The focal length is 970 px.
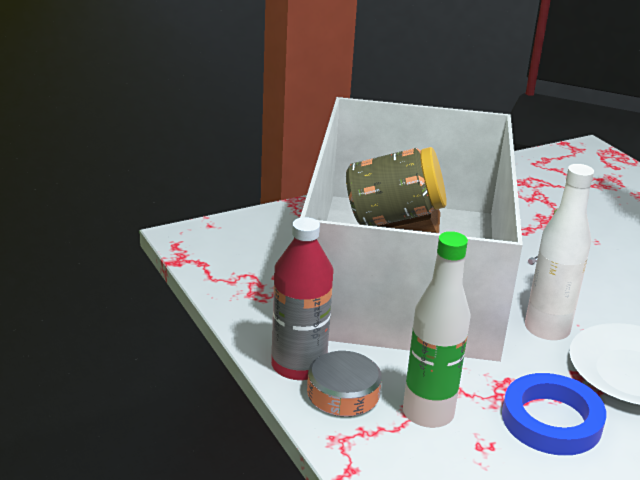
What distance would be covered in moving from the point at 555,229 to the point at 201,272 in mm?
482

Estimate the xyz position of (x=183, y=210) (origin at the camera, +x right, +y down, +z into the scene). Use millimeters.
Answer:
(-476, -103, 3402)

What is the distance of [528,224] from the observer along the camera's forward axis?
1511 mm

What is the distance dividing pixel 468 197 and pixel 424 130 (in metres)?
0.132

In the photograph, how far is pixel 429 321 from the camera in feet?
3.385

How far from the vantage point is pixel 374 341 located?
1220 millimetres

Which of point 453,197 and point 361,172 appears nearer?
point 361,172

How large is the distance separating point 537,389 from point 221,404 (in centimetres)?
151.0

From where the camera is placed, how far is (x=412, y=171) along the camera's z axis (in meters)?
1.188

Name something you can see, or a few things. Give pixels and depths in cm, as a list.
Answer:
- can (344,383): 110.3 cm

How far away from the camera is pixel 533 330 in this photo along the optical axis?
1.260 metres

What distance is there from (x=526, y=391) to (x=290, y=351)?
278mm

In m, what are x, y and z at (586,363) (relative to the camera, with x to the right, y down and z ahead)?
(0.328, 0.152, 1.198)

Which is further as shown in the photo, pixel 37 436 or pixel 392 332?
pixel 37 436

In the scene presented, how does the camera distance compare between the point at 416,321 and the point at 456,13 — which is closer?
the point at 416,321

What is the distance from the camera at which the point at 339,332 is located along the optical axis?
1.220 meters

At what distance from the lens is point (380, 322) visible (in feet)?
3.949

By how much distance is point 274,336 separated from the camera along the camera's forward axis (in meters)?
1.149
